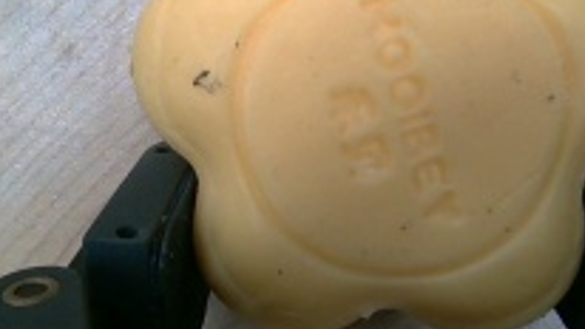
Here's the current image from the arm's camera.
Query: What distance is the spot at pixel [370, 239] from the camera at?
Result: About 64 mm
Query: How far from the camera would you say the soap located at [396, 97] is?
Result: About 60 mm
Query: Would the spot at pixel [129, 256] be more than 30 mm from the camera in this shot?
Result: Yes
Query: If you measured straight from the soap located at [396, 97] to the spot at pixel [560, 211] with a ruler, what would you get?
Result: About 23 mm
